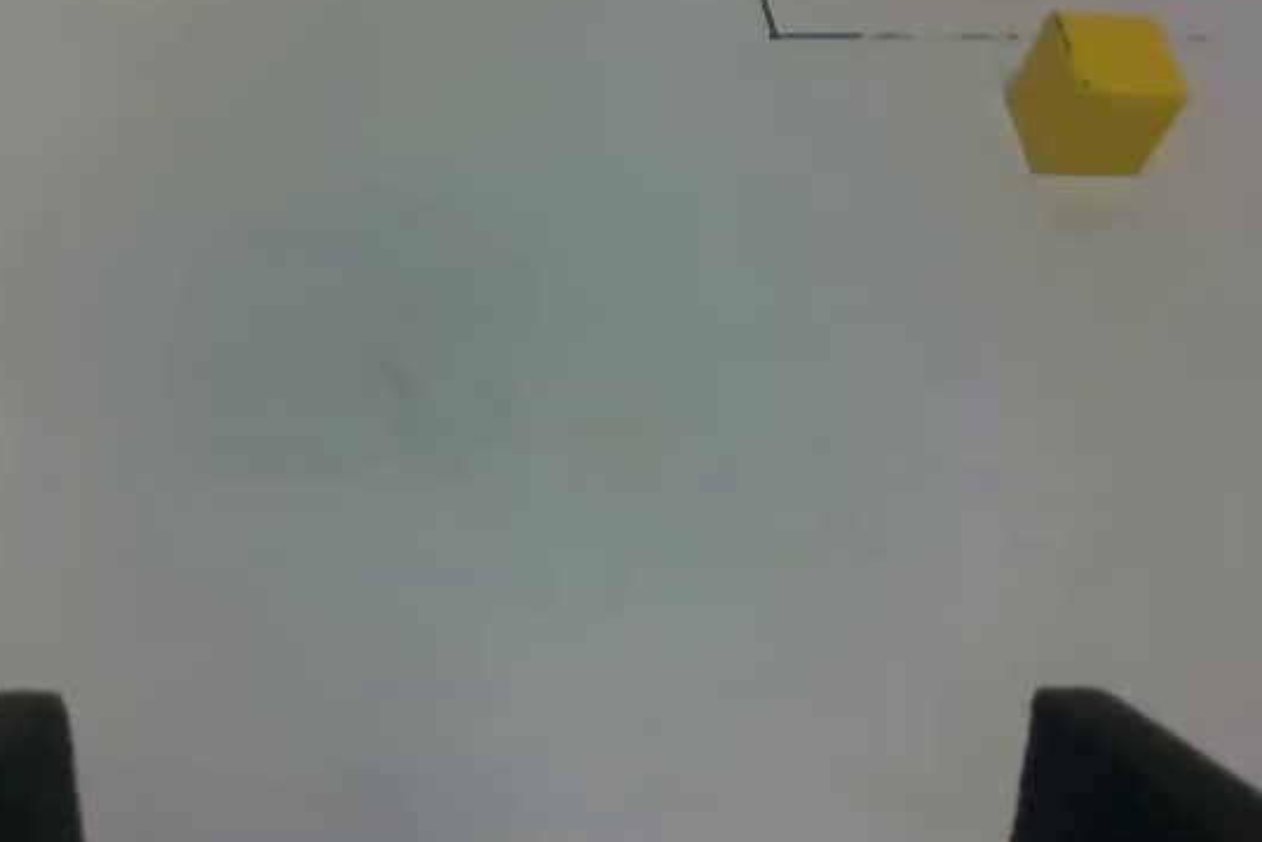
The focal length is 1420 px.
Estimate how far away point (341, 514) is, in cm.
39.2
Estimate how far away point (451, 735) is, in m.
0.360
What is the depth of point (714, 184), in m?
0.479
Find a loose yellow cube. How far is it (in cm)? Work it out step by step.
Position in the image: (1094, 92)
Endpoints: (1005, 93), (1185, 93)
Span in the image = 1185 − 1005 = 180 px
Real span ≈ 6.1 cm
Depth = focal length × real span / span in the image = 1420 × 6.1 / 180 = 48.1 cm
